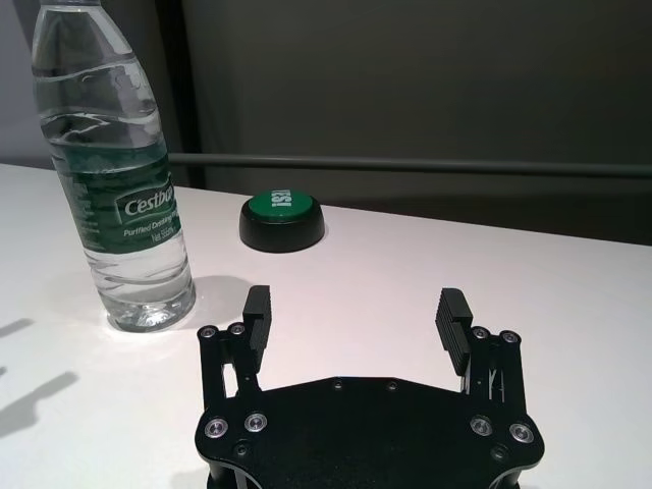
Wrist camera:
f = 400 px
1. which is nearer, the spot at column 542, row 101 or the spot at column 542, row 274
spot at column 542, row 274
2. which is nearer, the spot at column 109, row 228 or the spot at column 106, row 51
spot at column 106, row 51
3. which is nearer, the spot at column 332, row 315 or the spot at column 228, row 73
spot at column 332, row 315
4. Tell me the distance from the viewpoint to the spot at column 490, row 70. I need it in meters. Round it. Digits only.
0.76
